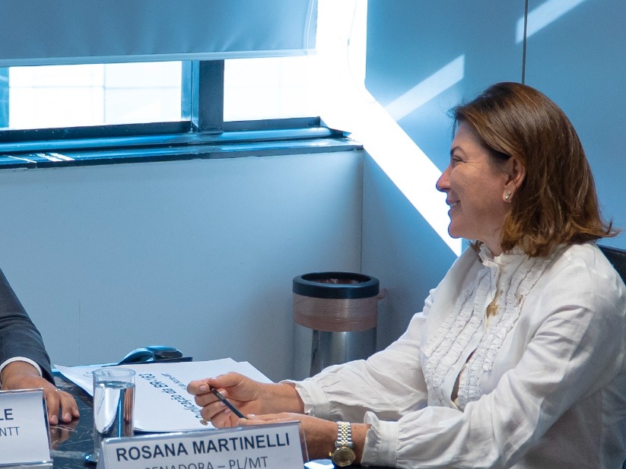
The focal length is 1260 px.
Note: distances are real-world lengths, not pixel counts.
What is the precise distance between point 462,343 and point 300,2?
2.61 meters

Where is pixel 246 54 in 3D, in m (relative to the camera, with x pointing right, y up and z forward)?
(-0.25, 0.67, 4.72)

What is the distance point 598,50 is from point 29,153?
1.94 m

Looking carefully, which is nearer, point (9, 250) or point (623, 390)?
point (623, 390)

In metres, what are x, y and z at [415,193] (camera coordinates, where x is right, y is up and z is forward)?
(0.37, 0.15, 4.66)

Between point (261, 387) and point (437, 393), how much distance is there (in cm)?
36

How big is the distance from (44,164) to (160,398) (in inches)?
84.7

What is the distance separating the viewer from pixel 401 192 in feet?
15.5

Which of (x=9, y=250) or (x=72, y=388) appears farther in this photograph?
(x=9, y=250)

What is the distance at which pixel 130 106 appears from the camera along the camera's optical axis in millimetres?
4717

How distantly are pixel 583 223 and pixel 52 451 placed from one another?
1082 millimetres

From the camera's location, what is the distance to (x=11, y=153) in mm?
4383

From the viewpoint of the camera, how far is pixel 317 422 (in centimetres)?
203

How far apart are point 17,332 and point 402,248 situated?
7.53ft

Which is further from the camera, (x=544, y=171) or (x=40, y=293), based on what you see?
(x=40, y=293)

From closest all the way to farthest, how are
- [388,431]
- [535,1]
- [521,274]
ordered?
[388,431], [521,274], [535,1]

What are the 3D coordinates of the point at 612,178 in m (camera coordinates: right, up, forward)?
(0.88, 0.16, 3.84)

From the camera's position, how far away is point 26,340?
261 centimetres

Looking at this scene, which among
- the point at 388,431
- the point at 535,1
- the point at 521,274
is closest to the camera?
the point at 388,431

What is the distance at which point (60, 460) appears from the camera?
1993mm

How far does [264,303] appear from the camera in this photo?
4783 mm

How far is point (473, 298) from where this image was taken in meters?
2.53

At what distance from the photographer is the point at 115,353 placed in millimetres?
4487
